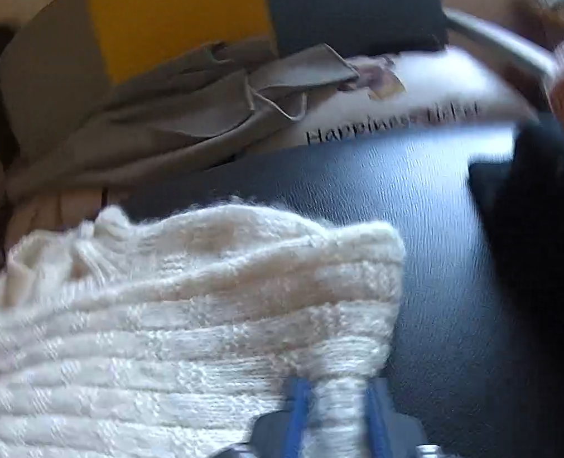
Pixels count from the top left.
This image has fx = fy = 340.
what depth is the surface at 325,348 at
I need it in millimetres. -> 122 mm
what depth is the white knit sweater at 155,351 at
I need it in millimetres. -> 149 mm
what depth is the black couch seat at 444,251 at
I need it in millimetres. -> 165 mm
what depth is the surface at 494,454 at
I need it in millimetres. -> 90 mm
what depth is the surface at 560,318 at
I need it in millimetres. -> 111 mm
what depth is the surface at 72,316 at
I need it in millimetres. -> 182 mm
